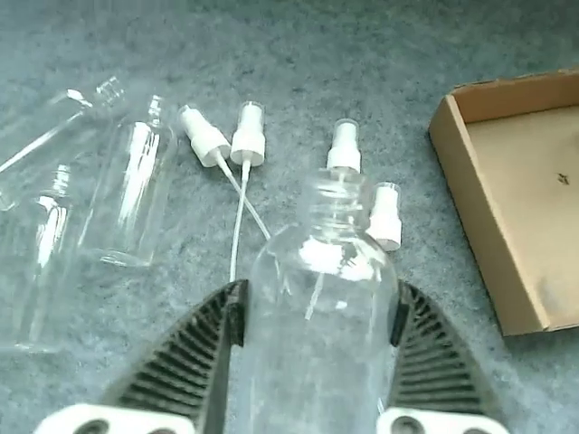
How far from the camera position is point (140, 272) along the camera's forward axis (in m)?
0.256

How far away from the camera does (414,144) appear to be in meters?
0.293

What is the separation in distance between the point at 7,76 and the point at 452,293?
0.352m

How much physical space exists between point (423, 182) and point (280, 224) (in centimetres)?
10.4

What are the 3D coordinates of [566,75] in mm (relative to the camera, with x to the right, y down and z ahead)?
(178, -95, 272)

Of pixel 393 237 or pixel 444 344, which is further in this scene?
pixel 393 237

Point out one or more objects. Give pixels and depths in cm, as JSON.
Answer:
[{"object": "cardboard box", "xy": [466, 181], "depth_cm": 25.4}, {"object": "uncapped bottle", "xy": [316, 254], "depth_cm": 10.7}, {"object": "grey carpet", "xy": [362, 54], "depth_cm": 31.9}]

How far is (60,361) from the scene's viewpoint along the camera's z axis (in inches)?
9.35

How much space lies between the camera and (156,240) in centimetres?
26.3

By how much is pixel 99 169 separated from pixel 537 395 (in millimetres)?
309

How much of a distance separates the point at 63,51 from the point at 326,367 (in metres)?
0.323

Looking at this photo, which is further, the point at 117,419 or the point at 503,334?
the point at 503,334

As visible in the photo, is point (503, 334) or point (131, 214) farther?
point (131, 214)

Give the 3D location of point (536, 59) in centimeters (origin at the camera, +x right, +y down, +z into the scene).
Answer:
(18.6, -12.5, 32.2)

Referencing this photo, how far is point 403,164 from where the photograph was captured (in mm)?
287

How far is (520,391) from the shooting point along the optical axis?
0.777 feet

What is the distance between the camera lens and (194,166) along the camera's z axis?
282 mm

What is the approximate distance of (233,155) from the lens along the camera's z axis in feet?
0.891
